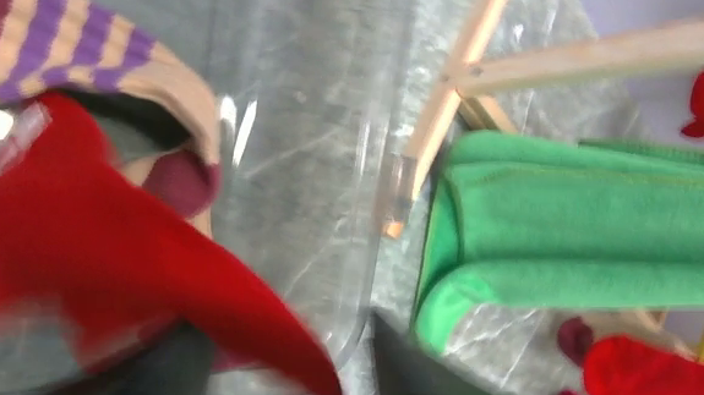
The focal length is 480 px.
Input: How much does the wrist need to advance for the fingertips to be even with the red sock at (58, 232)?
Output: approx. 29 mm
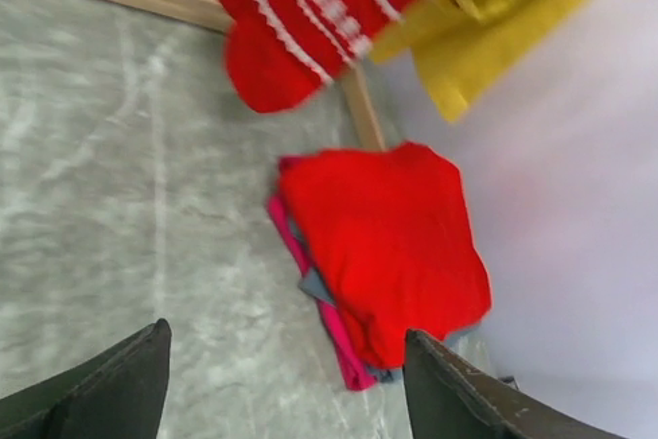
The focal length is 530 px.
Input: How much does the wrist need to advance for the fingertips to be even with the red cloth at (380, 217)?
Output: approx. 296 mm
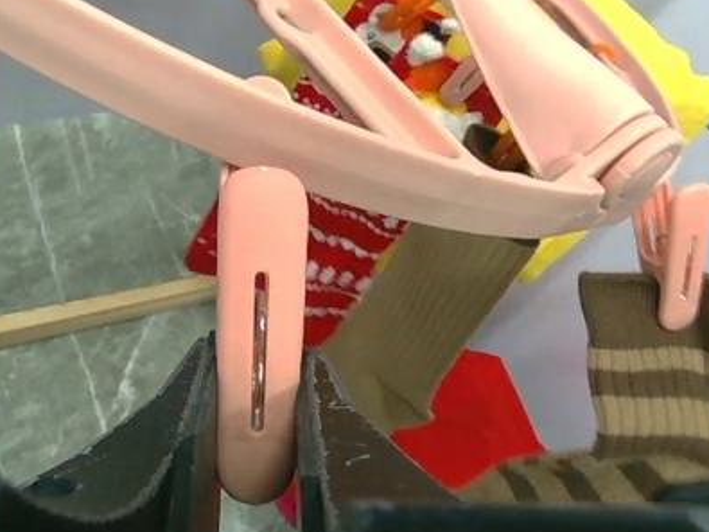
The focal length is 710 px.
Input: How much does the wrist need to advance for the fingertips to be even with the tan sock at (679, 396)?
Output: approx. 49 mm
